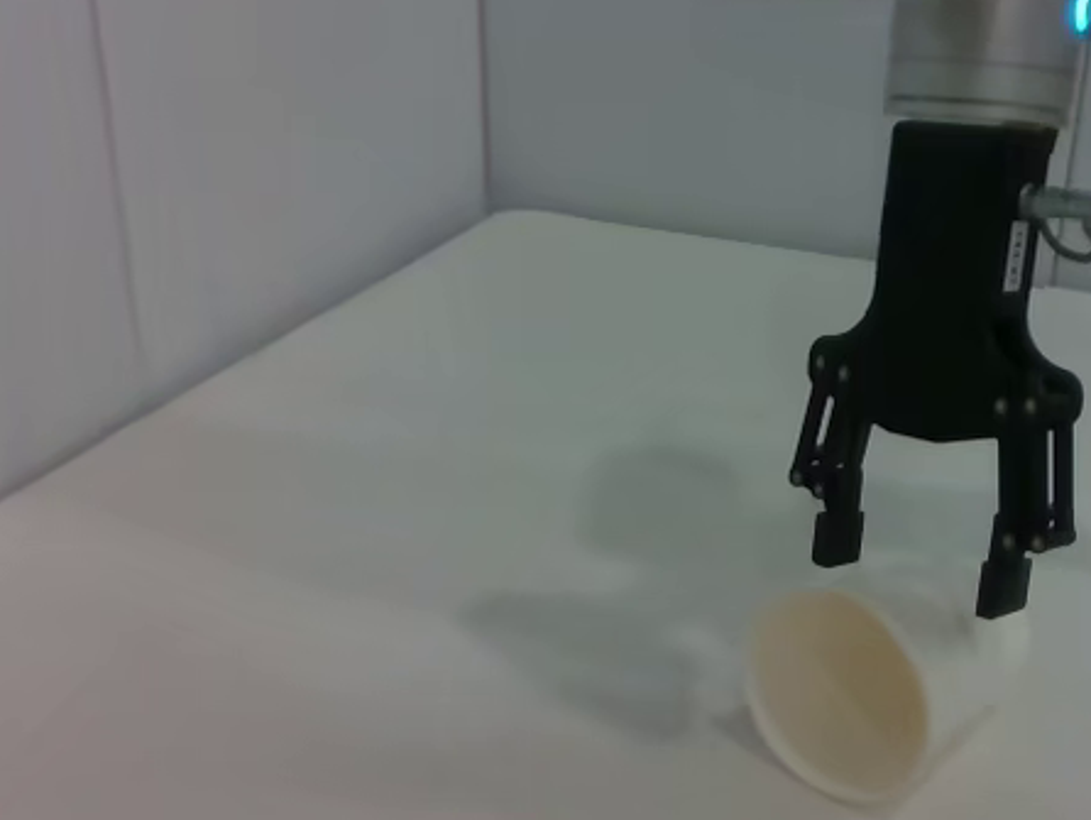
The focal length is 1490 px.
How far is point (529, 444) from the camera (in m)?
0.69
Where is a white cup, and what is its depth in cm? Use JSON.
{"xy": [874, 667], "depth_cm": 46.4}
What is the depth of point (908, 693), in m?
0.46
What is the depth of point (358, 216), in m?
0.86
